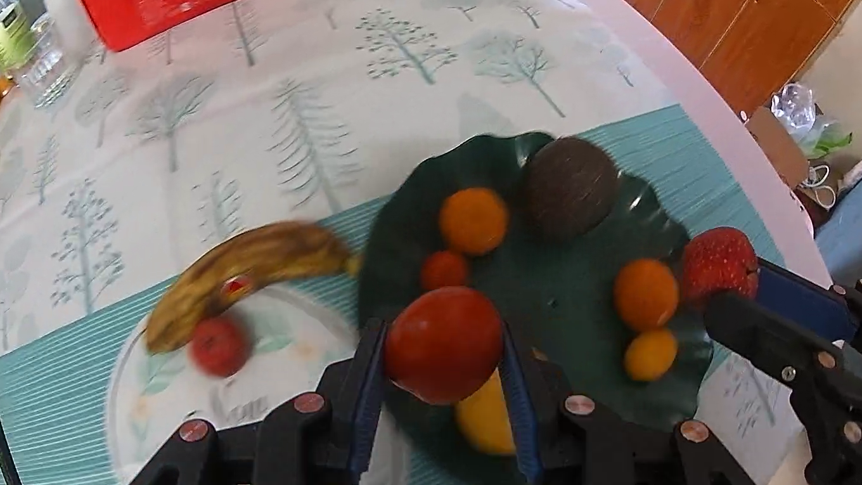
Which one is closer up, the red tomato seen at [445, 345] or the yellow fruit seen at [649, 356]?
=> The red tomato
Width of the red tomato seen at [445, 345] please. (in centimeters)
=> Approx. 3.2 centimeters
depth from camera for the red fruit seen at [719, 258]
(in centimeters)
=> Approx. 10.8 centimeters
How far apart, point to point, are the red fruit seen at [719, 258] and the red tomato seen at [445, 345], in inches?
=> Approx. 3.8 inches
